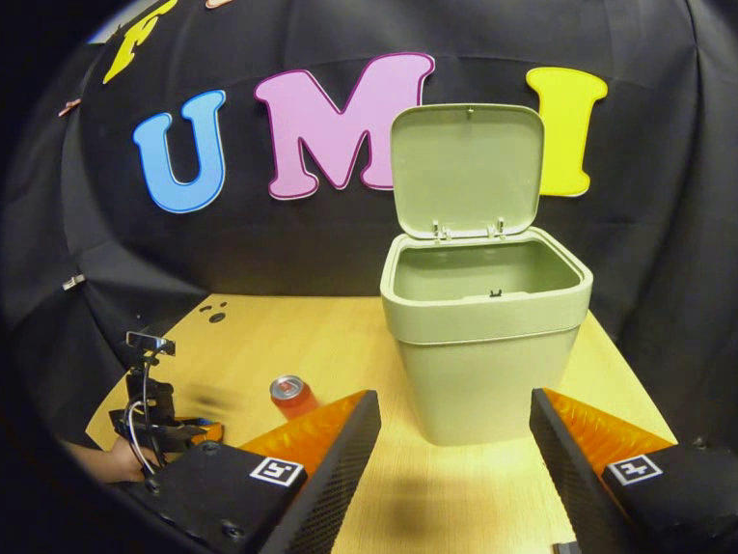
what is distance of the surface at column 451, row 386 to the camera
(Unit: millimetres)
about 294 millimeters
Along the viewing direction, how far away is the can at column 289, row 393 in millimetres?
about 391 millimeters
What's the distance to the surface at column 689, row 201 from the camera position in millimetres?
about 394 millimeters
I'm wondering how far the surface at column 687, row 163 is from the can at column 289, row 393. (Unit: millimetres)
about 933 millimeters
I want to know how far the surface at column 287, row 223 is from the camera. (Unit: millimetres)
about 707 millimeters
